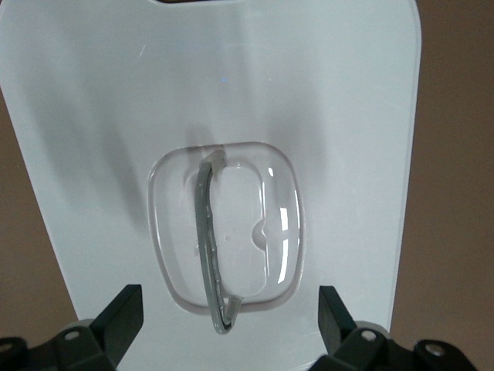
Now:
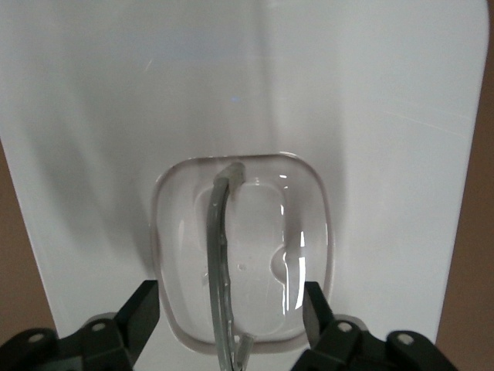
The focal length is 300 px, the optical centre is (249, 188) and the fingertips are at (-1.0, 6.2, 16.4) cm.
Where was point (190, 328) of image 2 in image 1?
[186, 293]
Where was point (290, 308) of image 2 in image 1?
[271, 273]
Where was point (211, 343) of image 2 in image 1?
[205, 306]
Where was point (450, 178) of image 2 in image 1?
[397, 156]
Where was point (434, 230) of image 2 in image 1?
[386, 200]
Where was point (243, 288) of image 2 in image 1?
[229, 256]
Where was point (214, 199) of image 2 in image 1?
[200, 180]
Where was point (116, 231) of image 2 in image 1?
[116, 205]
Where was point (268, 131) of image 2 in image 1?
[247, 120]
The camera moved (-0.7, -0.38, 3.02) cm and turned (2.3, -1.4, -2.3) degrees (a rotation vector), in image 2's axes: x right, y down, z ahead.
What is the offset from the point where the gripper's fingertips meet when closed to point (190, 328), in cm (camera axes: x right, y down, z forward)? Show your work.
Same point in image 1: (186, 293)
Lens distortion: small
Without the rotation = (186, 293) rotated by (-2.3, 1.4, 2.3) degrees = (188, 304)
Shift in y = 304 - 328 = -24 px
Pixels from centre = 304 - 188 = 116 px
Depth = (focal length × move down - pixels from centre × move ahead) / shift = (300 × (-0.38) - 116 × 3.02) / (-24) = (-114 - 350.32) / (-24) = -464.32 / (-24) = 19.3 cm
Right of the camera = (x - centre x) × depth / focal length = (190 - 249) × 19.3 / 300 = -3.8 cm
Down from the camera = (y - centre y) × depth / focal length = (328 - 188) × 19.3 / 300 = 9.0 cm
Offset = (right, down, depth) - fingertips = (-3.8, 9.0, 19.3) - (-1.0, 6.2, 16.4) = (-2.8, 2.8, 2.9) cm
Is that point where the fingertips would close? no
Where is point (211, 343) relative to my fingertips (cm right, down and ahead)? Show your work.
Same point in image 1: (205, 306)
Lens distortion: small
Without the rotation = (205, 306) rotated by (-2.3, 1.4, 2.3) degrees = (207, 318)
Shift in y = 318 - 343 = -25 px
Pixels from centre = 318 - 188 = 130 px
Depth = (focal length × move down - pixels from centre × move ahead) / shift = (300 × (-0.38) - 130 × 3.02) / (-25) = (-114 - 392.6) / (-25) = -506.6 / (-25) = 20.3 cm
Right of the camera = (x - centre x) × depth / focal length = (211 - 249) × 20.3 / 300 = -2.6 cm
Down from the camera = (y - centre y) × depth / focal length = (343 - 188) × 20.3 / 300 = 10.5 cm
Offset = (right, down, depth) - fingertips = (-2.6, 10.5, 20.3) - (-1.0, 6.2, 16.4) = (-1.6, 4.3, 3.9) cm
Is that point where the fingertips would close? no
